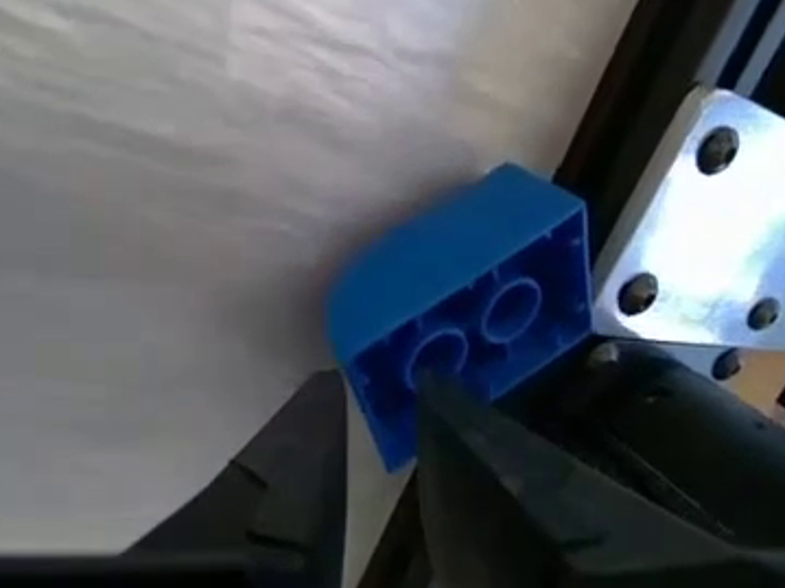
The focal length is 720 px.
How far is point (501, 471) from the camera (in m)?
0.07
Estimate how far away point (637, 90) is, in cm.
13.8
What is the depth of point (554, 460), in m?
0.07
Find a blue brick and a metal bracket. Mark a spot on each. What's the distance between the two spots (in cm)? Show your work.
Blue brick: pixel (464, 304), depth ~ 12.6 cm
Metal bracket: pixel (772, 237), depth ~ 15.6 cm
Difference across the image ~ 7.6 cm
Depth difference = 15.6 - 12.6 = 3.0 cm
Total distance = sqrt(difference across the image**2 + depth difference**2) = sqrt(7.6**2 + 3.0**2) = 8.2 cm
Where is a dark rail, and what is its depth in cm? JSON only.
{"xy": [711, 66], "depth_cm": 12.9}
